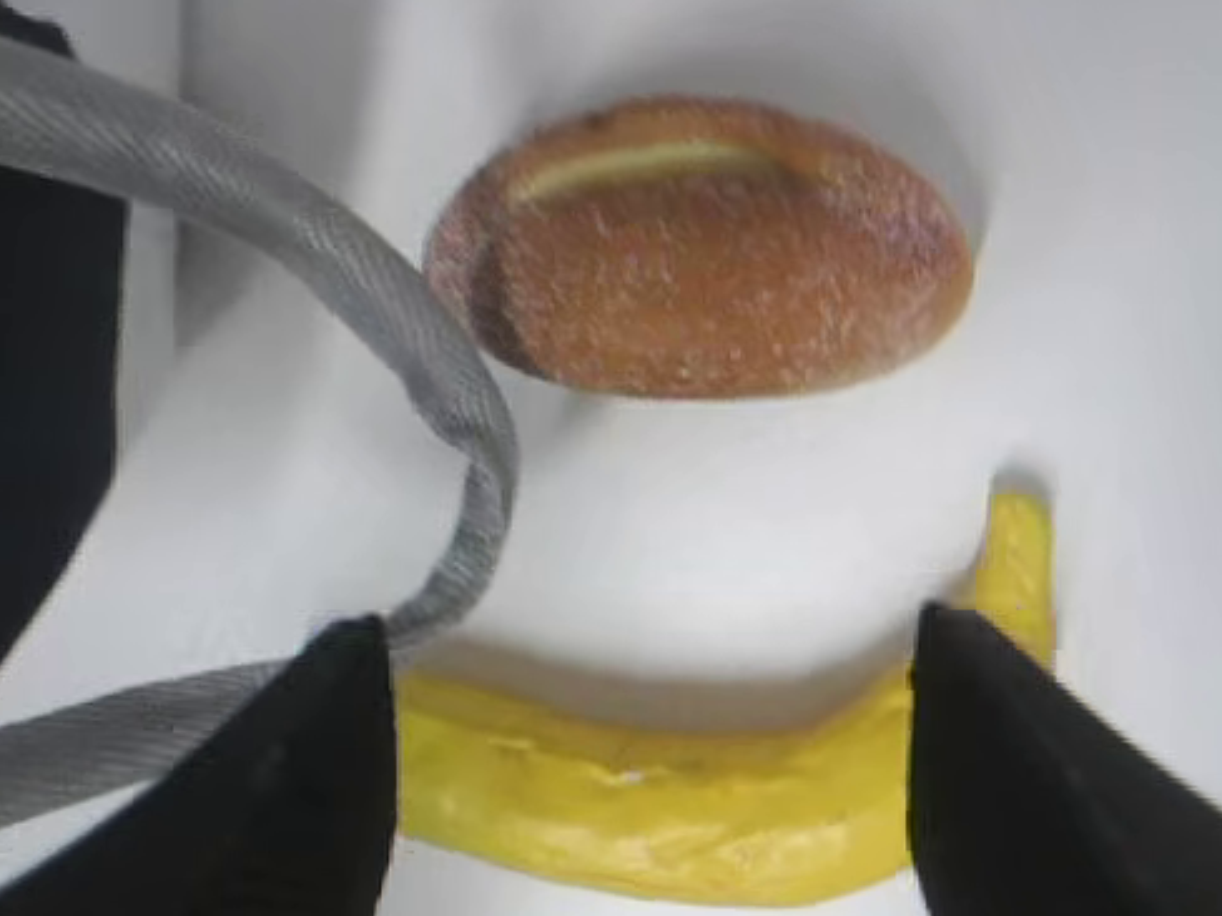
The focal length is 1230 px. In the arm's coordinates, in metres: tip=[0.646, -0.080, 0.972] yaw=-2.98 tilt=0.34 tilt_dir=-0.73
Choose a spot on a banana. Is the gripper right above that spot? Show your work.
Banana: pixel (751, 816)
Going straight down, the gripper lands at: (796, 427)
Gap right in the picture ≈ -0.005 m
Gap up in the picture ≈ -0.081 m
Picture right, in the arm's axes = (cos(yaw), sin(yaw)) = (cos(-2.98), sin(-2.98)) = (-0.987, -0.161)
Picture up, in the arm's axes = (-sin(yaw), cos(yaw)) = (0.161, -0.987)
Move = gap right × picture right + gap up × picture up = -0.005 × (-0.987, -0.161) + (-0.081) × (0.161, -0.987) = (-0.008, 0.081) m
Goal = tip + move = (0.646, -0.080) + (-0.008, 0.081) = (0.638, 0.001) m
Length of the move = √((-0.008)² + 0.081²) = 0.081 m
Lined up (within 0.02 m)? 0.081 ≥ 0.02, so no
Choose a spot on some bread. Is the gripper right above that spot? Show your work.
Bread: pixel (668, 244)
Going straight down, the gripper lands at: (796, 427)
Gap right in the picture ≈ -0.020 m
Gap up in the picture ≈ 0.044 m
Picture right, in the arm's axes = (cos(yaw), sin(yaw)) = (cos(-2.98), sin(-2.98)) = (-0.987, -0.161)
Picture up, in the arm's axes = (-sin(yaw), cos(yaw)) = (0.161, -0.987)
Move = gap right × picture right + gap up × picture up = -0.020 × (-0.987, -0.161) + 0.044 × (0.161, -0.987) = (0.027, -0.040) m
Goal = tip + move = (0.646, -0.080) + (0.027, -0.040) = (0.673, -0.120) m
Length of the move = √(0.027² + (-0.040)²) = 0.048 m
Lined up (within 0.02 m)? 0.048 ≥ 0.02, so no
